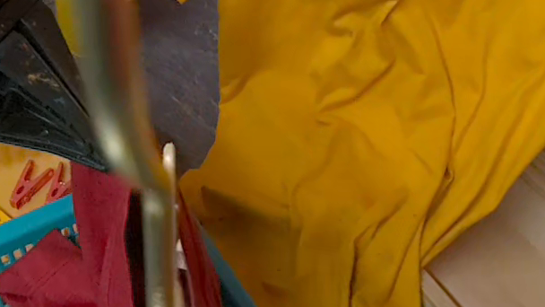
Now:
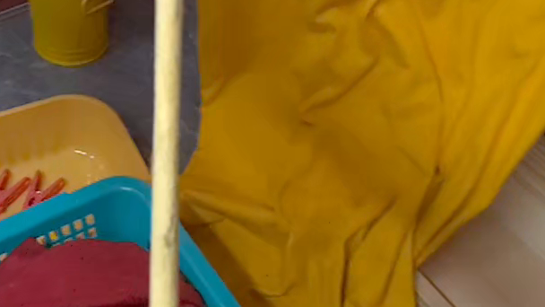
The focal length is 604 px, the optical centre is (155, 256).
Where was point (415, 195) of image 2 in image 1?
[425, 195]
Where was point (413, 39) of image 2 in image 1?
[428, 44]
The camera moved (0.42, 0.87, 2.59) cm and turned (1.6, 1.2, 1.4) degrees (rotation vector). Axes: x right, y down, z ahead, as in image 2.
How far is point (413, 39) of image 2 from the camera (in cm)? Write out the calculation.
Same point in image 1: (428, 44)
Lens distortion: small, but non-square pixels can throw off triangulation
Estimated depth ~ 52.2 cm
